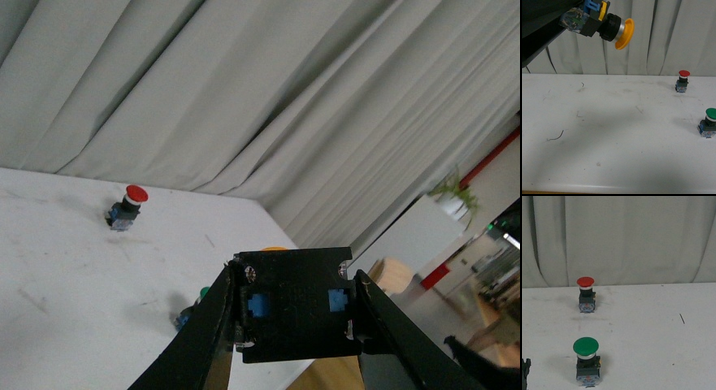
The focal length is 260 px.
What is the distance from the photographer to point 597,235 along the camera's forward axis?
0.62 m

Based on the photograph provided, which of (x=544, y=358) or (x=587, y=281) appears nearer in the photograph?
(x=544, y=358)

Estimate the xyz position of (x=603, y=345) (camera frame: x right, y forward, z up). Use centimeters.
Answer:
(-3.0, 50.5, -10.1)

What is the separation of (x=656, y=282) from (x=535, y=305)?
0.32m

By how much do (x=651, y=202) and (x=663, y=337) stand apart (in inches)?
11.67

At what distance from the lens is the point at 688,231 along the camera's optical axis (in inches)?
25.20

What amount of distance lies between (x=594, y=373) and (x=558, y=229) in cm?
35.6

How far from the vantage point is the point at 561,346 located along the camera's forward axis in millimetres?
500

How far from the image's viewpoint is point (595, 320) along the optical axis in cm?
57.5

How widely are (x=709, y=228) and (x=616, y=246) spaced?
223 millimetres

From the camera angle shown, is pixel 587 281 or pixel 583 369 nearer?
pixel 583 369

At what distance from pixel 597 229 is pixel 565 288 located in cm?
18.6

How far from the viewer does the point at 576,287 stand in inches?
27.77

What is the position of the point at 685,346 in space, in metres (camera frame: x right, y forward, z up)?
(0.125, 0.505, -0.102)

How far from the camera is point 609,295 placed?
670mm

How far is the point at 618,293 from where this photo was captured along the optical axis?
68.0 cm

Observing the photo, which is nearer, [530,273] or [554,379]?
[554,379]

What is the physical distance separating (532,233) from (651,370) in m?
0.41

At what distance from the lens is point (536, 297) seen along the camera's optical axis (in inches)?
26.12

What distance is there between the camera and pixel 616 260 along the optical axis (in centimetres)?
66.9

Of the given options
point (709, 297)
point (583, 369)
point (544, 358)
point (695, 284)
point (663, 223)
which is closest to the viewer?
point (583, 369)

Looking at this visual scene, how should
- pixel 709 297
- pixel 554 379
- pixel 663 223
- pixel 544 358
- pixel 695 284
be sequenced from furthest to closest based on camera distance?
pixel 695 284 → pixel 709 297 → pixel 663 223 → pixel 544 358 → pixel 554 379

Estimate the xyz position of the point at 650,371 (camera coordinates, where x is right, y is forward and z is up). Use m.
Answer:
(0.053, 0.448, -0.133)
